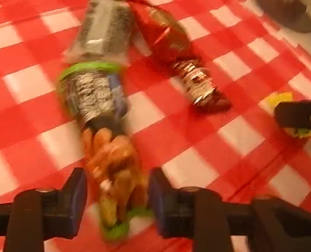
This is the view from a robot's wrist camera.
the depth at the long green-edged nut packet near x=101, y=125 in cm?
Answer:
I'd say 18.4 cm.
I want to know how far the spot at x=298, y=26 is from the camera. [cm]
Answer:
The depth is 38.5 cm.
How much more distant from the viewpoint is the small brown candy near x=199, y=85 than the spot at x=305, y=104 in cm?
Answer:
Looks like 3.3 cm.
The grey packet near x=103, y=28 — depth in cm?
Answer:
The grey packet near x=103, y=28 sits about 24.4 cm away.
